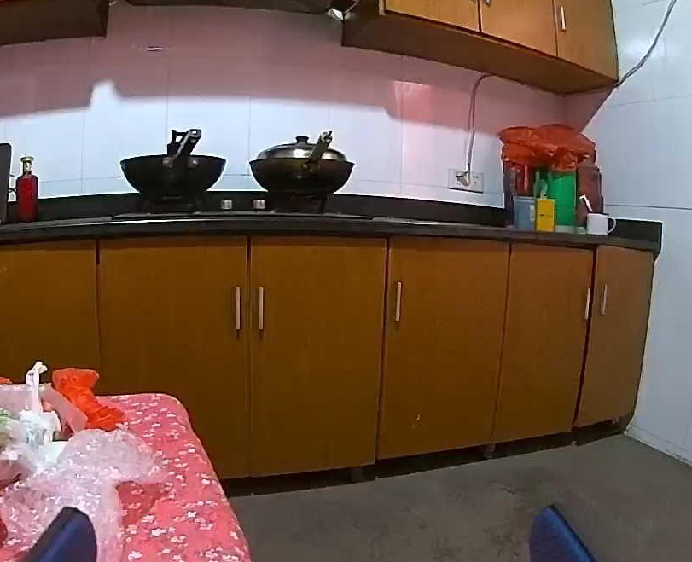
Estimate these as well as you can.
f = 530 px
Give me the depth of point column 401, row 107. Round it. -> 2.0 metres
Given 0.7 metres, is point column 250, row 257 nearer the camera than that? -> no
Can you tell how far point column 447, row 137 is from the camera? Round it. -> 2.1 metres
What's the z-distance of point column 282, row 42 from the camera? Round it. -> 1.8 metres
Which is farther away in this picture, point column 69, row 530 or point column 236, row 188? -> point column 236, row 188
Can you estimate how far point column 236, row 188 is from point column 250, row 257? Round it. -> 0.6 metres
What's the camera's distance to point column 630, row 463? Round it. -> 1.6 metres
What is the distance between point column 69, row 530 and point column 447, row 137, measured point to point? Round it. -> 2.2 metres
